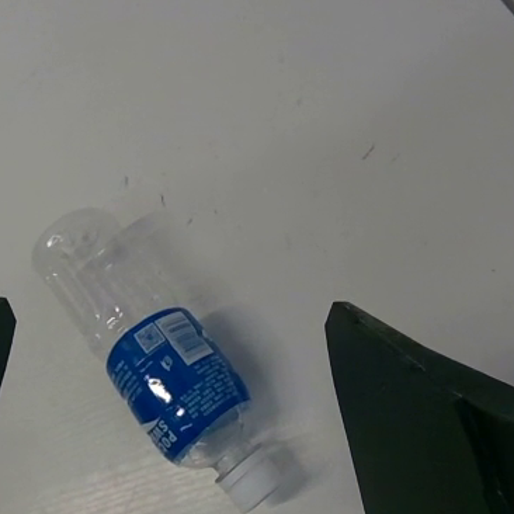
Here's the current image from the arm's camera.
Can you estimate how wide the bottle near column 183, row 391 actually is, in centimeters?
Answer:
Around 5.9cm, I'd say.
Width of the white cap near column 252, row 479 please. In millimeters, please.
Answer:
20mm or so.
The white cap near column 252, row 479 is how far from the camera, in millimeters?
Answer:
The depth is 290mm.
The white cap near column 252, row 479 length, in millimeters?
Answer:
Maybe 29mm.
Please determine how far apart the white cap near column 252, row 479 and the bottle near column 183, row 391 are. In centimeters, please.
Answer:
I get 5.8cm.
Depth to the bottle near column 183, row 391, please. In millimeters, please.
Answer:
I'd estimate 297mm.
